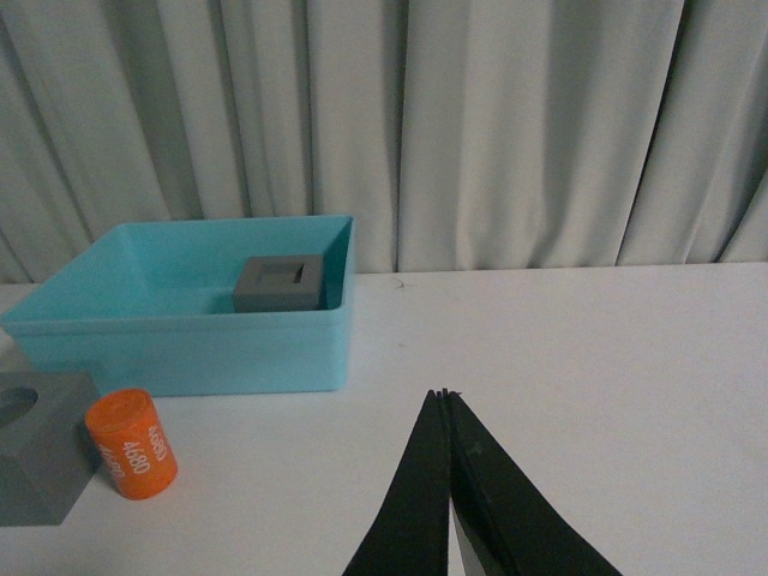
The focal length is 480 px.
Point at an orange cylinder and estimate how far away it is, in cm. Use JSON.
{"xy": [124, 423], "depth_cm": 34.8}
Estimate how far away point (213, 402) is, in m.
0.48
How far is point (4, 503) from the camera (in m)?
0.35
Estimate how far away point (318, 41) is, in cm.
51.9
